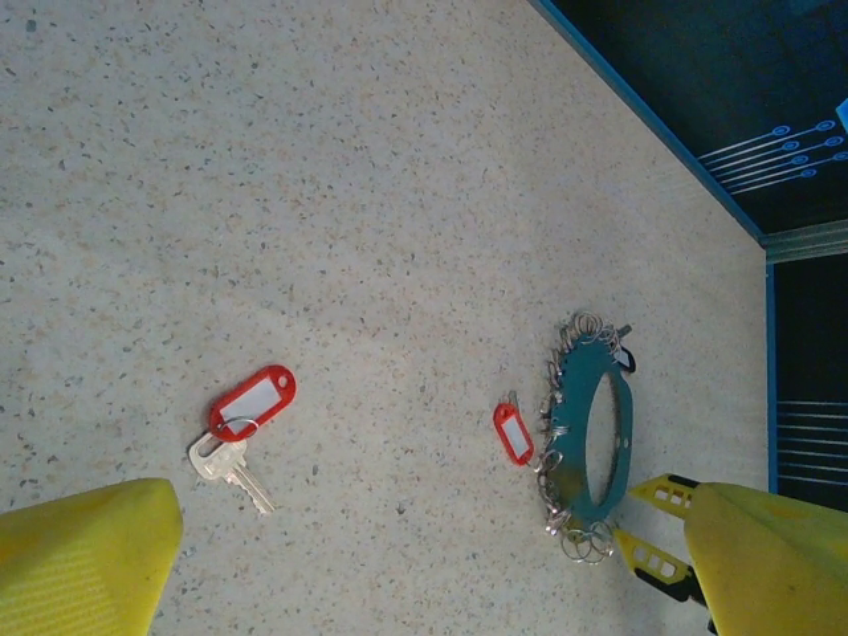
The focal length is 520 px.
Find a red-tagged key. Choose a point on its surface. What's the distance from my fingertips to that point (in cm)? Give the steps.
Where the fingertips would meet: at (430, 506), depth ~ 9.3 cm
Red-tagged key: at (236, 416), depth ~ 24.3 cm
Forward = object depth - fingertip depth = 24.3 - 9.3 = 15.0 cm
Right of the fingertips ~ -9.0 cm
Down from the fingertips ~ 1.3 cm
Distance = sqrt(forward**2 + right**2 + down**2) = sqrt(15.0**2 + (-9.0)**2 + 1.3**2) = 17.5 cm
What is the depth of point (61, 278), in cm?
20.7
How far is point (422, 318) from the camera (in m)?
0.33
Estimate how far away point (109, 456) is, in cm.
21.2
